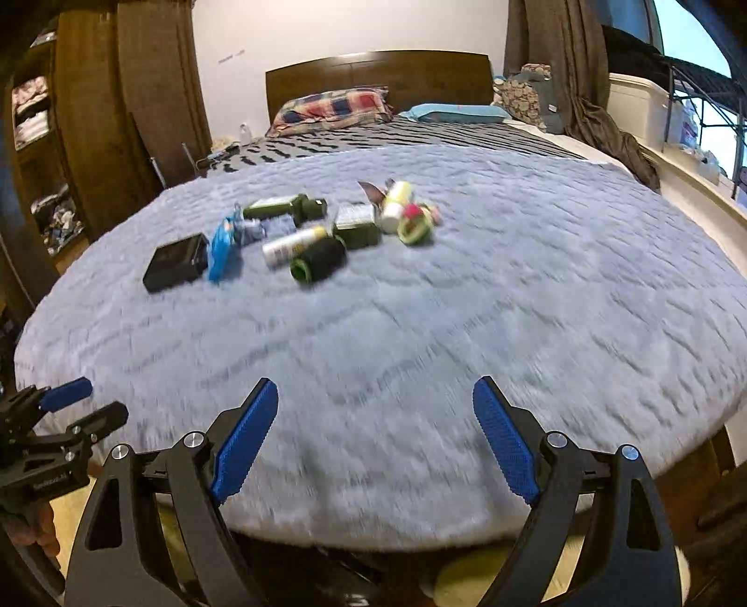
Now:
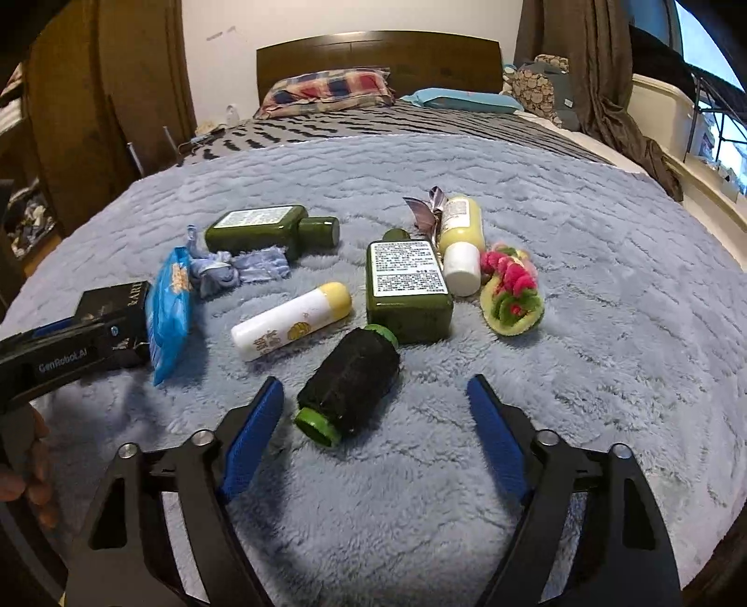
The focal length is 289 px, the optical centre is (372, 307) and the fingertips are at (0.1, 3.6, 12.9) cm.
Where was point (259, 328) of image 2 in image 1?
[277, 246]
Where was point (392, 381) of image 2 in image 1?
[341, 259]
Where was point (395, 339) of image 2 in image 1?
[344, 242]
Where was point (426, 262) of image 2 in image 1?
[366, 211]
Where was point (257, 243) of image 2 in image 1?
[276, 214]
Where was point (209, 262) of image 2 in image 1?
[247, 223]
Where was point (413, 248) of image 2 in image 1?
[362, 207]
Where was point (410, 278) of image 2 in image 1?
[356, 217]
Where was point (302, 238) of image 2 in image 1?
[304, 212]
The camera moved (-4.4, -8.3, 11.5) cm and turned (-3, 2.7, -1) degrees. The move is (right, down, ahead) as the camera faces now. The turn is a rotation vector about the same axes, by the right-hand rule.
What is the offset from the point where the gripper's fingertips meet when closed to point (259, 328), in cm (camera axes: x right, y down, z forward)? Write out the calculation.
Same point in image 1: (277, 246)
Lens distortion: too large to triangulate
Depth by eye ≈ 13.2 cm
Right of the camera ≈ -5.4 cm
Down from the camera ≈ 1.0 cm
From the fingertips = (right, down, depth) − fingertips = (-5.4, 1.0, 13.2) − (0.1, 3.6, 12.9) = (-5.5, -2.6, 0.3) cm
Between the fingers? no
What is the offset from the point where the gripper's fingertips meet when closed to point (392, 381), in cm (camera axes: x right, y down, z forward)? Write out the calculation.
Same point in image 1: (341, 259)
Lens distortion: small
Corrected for the turn = (341, 259) rotated by (3, -2.7, 1) degrees = (328, 242)
Disparity in y = 242 − 381 = -139 px
Pixels from centre = 242 − 307 = -65 px
Depth = (focal length × move down − pixels from centre × move ahead) ÷ disparity = (289 × (-8.3) − (-65) × 11.5) ÷ (-139) = (-2398.7 − (-747.5)) ÷ (-139) = -1651.2 ÷ (-139) = 11.9 cm
Right of the camera ≈ 0.9 cm
Down from the camera ≈ 3.2 cm
From the fingertips = (right, down, depth) − fingertips = (0.9, 3.2, 11.9) − (0.1, 3.6, 12.9) = (0.8, -0.4, -1.0) cm
Between the fingers? yes
